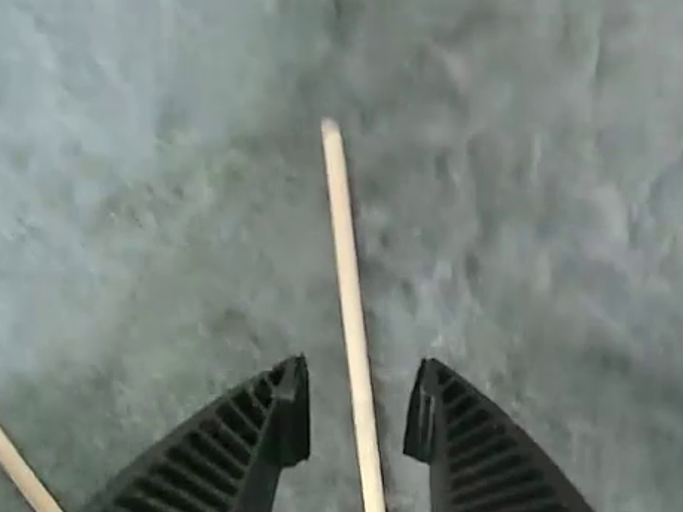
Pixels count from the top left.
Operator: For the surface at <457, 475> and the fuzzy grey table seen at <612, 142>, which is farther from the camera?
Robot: fuzzy grey table seen at <612, 142>
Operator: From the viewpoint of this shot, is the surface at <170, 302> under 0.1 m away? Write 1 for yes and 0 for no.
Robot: 0
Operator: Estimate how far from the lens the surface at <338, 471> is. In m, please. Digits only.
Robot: 0.193
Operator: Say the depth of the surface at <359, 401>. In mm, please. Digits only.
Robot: 194
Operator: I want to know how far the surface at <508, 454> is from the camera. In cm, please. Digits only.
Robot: 10.3
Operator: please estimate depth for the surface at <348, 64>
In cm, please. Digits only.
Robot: 21.4
